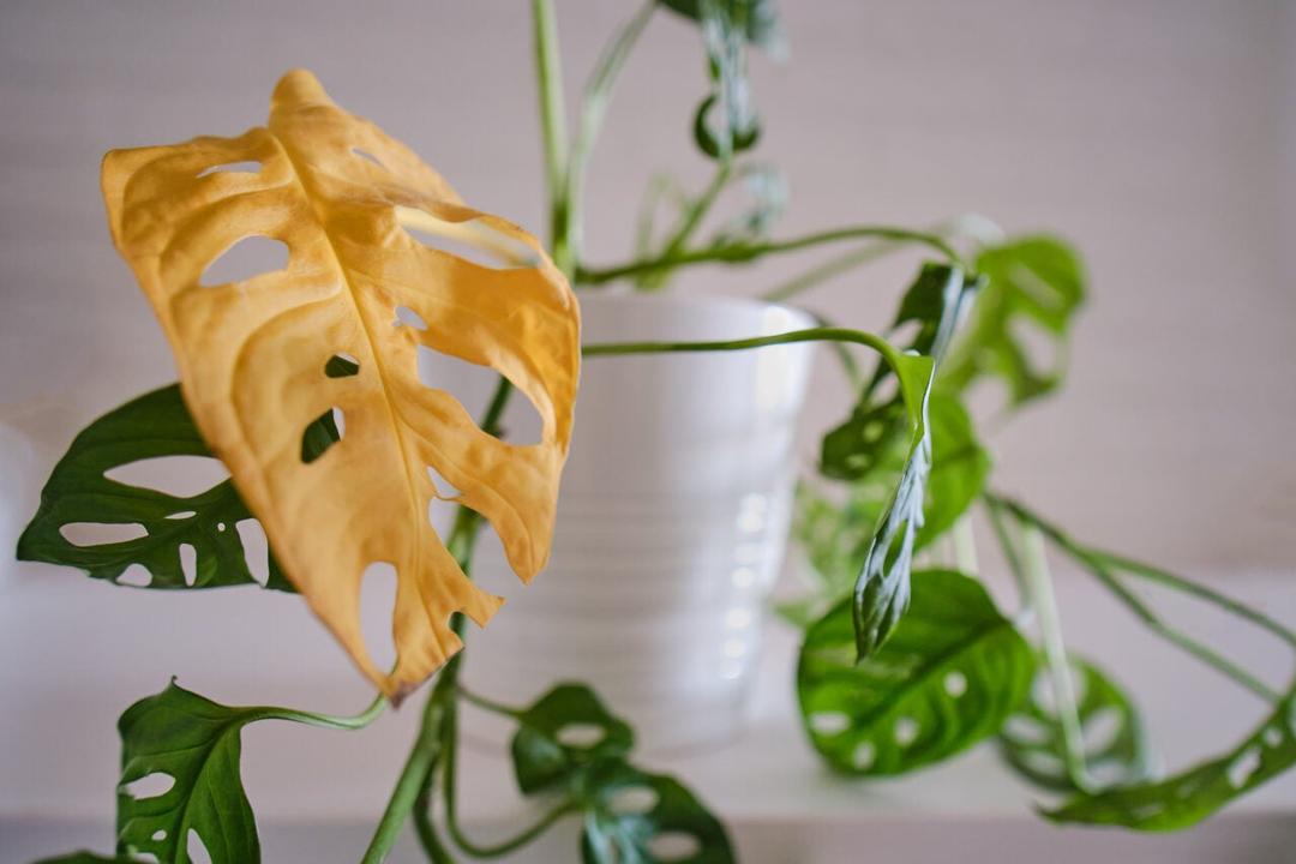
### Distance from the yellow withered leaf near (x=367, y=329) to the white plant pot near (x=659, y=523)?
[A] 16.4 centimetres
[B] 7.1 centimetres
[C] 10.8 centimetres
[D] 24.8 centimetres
A

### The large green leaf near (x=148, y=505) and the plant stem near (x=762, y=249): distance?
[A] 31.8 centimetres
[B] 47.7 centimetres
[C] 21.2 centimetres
C

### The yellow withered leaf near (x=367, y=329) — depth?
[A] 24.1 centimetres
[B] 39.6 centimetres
A

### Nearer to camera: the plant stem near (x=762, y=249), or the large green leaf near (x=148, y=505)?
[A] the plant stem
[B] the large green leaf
B

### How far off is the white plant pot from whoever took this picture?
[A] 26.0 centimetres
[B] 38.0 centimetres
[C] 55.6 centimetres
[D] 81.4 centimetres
B

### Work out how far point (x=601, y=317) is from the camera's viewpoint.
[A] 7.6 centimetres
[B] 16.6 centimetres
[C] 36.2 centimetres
C

